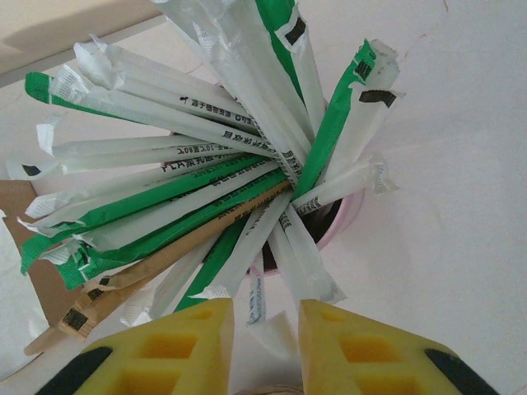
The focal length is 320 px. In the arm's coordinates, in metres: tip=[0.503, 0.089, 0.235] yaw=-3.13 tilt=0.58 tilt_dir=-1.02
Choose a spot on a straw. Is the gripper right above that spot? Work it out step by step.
Straw: at (258, 306)
Going straight down, the gripper lands at: (293, 286)
Gap right in the image ~ -0.013 m
Gap up in the image ~ -0.009 m
Image right, in the arm's axes = (cos(yaw), sin(yaw)) = (cos(-3.13), sin(-3.13)) = (-1.000, -0.012)
Image up, in the arm's axes = (-sin(yaw), cos(yaw)) = (0.012, -1.000)
Move = gap right * image right + gap up * image up = -0.013 * (-1.000, -0.012) + (-0.009) * (0.012, -1.000) = (0.013, 0.009) m
New position = tip + move = (0.503, 0.089) + (0.013, 0.009) = (0.516, 0.098) m
Distance to move = sqrt(0.013**2 + 0.009**2) = 0.016 m
Lined up (within 0.02 m)? 0.016 < 0.02, so yes
